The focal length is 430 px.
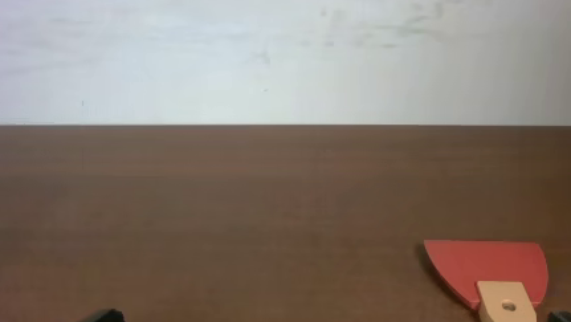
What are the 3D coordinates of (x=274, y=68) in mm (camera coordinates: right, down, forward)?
(-12, -126, 595)

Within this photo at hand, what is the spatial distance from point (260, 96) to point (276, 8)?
0.120 meters

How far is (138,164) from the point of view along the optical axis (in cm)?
54.1

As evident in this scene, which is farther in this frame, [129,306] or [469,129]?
[469,129]

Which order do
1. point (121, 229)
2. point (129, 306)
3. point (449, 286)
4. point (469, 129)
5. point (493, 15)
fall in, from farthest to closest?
1. point (469, 129)
2. point (493, 15)
3. point (121, 229)
4. point (129, 306)
5. point (449, 286)

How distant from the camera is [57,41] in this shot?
60.9 cm

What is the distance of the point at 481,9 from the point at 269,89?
299mm

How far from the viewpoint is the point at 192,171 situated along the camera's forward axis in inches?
20.48

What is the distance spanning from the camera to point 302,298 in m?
0.327

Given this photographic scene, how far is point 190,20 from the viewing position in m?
0.579

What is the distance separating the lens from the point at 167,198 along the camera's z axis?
18.45 inches

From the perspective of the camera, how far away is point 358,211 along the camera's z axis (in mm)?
427

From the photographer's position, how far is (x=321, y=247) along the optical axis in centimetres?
38.1

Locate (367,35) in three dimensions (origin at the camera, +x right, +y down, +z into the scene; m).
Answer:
(0.109, -0.165, 0.562)

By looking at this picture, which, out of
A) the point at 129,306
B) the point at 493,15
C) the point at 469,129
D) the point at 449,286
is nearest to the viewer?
the point at 449,286

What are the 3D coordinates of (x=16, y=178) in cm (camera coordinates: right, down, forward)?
(-30.7, 2.1, 52.5)

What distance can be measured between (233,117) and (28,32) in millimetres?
287

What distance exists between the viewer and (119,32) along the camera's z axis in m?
0.595

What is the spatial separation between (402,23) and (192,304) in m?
0.425

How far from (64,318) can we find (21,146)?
35.8cm

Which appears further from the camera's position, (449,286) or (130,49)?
(130,49)

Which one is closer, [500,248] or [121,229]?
[500,248]

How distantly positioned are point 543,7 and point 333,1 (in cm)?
27.1
